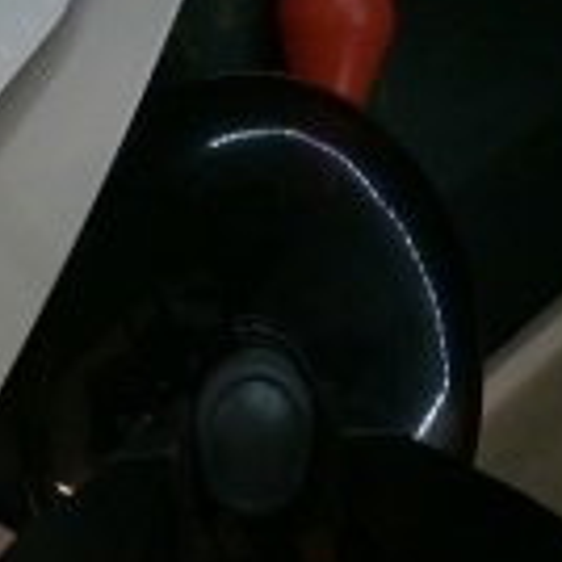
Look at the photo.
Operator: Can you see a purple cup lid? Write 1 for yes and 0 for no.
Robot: 0
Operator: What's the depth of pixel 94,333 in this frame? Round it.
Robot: 6 in
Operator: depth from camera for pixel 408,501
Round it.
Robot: 4 in
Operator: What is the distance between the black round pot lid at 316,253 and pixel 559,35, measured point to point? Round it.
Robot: 5 in
